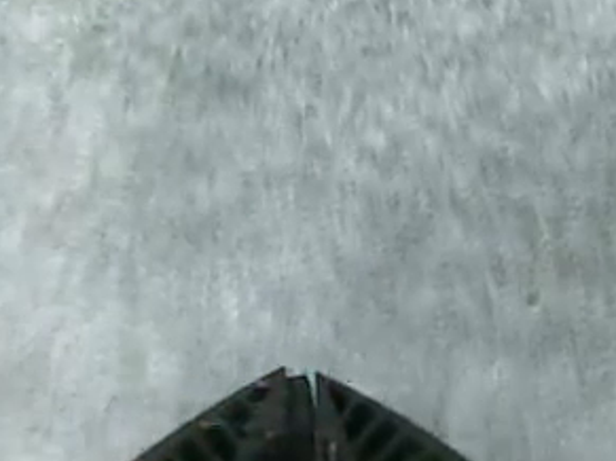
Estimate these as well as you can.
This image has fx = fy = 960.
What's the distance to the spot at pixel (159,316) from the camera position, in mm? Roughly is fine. The spot at pixel (159,316) is at a depth of 139 millimetres.
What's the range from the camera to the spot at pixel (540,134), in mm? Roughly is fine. The camera depth at the spot at pixel (540,134) is 140 millimetres.
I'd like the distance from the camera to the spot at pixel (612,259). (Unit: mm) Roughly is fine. From where the picture was taken, the spot at pixel (612,259) is about 141 millimetres away.
